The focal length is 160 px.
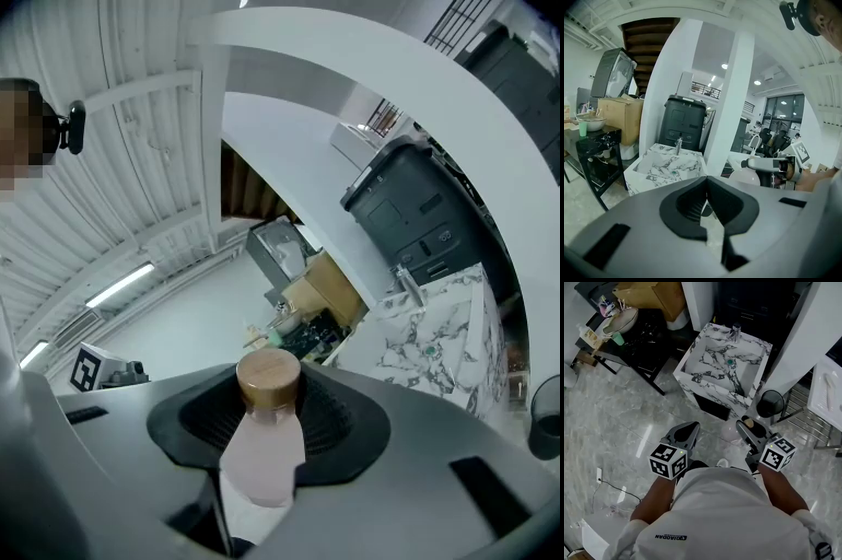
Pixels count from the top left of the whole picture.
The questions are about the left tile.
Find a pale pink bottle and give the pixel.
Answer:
(259,451)

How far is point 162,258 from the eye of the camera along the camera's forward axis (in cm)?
259.0

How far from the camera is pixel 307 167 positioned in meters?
1.278

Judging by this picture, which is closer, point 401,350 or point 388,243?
point 401,350

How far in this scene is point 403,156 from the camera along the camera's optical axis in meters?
0.553

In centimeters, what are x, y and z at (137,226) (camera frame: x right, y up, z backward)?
(-185.6, 71.3, -169.8)

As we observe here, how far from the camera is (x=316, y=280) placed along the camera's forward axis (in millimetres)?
1082

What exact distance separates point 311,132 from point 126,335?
183.53 inches

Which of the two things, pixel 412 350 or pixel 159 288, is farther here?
pixel 159 288

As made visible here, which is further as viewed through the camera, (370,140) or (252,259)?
(252,259)

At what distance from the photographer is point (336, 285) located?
3.630 ft

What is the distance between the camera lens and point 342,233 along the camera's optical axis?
1110 millimetres

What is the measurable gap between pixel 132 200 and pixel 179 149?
2.561ft

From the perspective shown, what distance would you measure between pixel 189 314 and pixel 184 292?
48.9 centimetres

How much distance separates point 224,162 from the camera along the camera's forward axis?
1.779 metres

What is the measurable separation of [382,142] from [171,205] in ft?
9.631

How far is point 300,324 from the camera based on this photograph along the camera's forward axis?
111.8 cm

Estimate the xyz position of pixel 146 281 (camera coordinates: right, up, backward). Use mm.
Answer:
(-2683, -28, -2775)

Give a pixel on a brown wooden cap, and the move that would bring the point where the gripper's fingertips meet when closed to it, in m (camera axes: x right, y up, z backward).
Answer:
(269, 379), offset (0.004, -0.001, 0.022)
